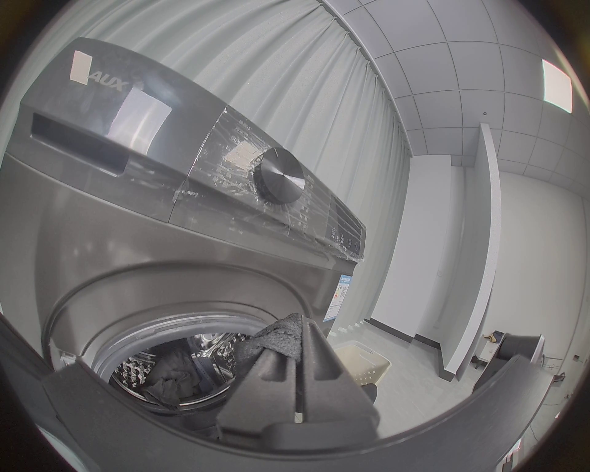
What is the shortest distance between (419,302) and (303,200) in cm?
251.7

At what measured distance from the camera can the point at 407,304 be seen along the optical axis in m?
1.855

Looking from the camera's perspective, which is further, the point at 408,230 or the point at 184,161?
the point at 408,230

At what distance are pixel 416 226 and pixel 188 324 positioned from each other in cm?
270.3

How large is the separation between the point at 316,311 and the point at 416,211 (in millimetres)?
2580

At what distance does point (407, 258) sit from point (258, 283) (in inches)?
98.34

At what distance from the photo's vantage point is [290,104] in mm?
719

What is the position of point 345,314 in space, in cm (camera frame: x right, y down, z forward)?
(54.7, 85.2, 156.3)

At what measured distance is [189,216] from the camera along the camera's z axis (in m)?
0.118

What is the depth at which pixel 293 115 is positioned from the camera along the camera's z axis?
0.721m

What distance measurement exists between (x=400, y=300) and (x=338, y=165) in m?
2.090

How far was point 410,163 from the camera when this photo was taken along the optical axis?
7.298 ft

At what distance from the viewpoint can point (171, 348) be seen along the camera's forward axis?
35.2 centimetres

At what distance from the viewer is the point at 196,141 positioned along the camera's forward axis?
0.105m

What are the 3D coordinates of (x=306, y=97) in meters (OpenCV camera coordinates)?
(0.069, -0.797, 0.743)

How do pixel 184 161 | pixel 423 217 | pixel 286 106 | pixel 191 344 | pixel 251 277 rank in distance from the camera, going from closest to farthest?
pixel 184 161 < pixel 251 277 < pixel 191 344 < pixel 286 106 < pixel 423 217

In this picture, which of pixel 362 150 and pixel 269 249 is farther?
pixel 362 150

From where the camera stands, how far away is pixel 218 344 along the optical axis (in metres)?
0.484

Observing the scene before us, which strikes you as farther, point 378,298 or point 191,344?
point 378,298

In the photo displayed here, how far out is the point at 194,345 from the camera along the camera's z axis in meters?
0.416

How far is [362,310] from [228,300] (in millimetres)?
2137

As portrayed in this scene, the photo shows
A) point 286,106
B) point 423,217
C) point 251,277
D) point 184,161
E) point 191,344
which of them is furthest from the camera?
point 423,217

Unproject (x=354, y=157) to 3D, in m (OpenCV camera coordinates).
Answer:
(0.456, -0.594, 1.105)
